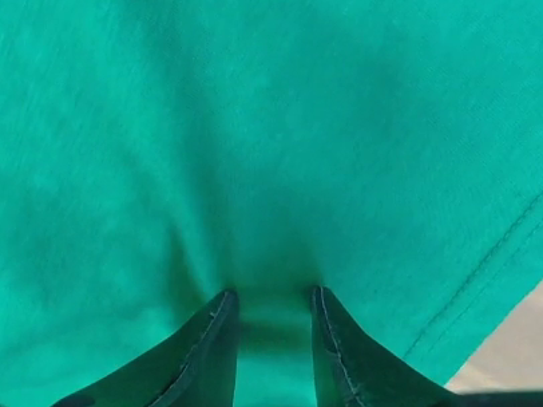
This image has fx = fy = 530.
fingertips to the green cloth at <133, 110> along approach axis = 0.9 inches.
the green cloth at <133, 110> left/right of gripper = Left.
